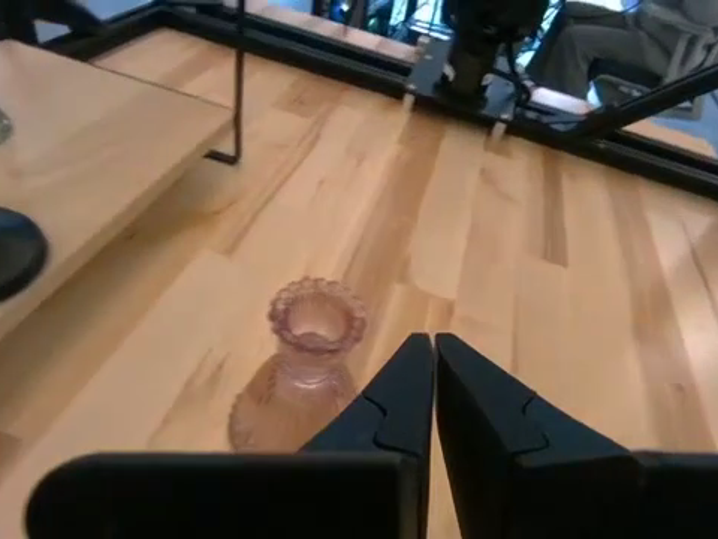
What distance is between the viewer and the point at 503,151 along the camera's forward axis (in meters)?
0.527

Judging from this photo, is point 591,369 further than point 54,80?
No

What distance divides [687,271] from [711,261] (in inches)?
1.80

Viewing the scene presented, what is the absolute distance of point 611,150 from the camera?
54.5 centimetres

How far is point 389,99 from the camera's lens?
57.3 cm

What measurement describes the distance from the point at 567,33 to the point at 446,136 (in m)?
1.832

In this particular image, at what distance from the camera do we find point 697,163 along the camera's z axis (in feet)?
1.864

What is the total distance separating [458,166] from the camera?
1.601 ft

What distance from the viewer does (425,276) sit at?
0.360m

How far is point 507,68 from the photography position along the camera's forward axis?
543mm

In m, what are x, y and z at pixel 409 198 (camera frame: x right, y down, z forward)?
(0.045, -0.063, 0.431)

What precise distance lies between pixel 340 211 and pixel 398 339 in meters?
0.133

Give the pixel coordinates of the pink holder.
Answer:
(301, 369)

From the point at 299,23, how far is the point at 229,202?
429 millimetres

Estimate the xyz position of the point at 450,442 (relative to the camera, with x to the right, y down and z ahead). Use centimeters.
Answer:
(1.7, 3.2, 8.7)

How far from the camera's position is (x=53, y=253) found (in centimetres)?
25.4

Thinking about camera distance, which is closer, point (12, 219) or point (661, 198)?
point (12, 219)

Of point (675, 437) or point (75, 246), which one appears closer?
point (75, 246)
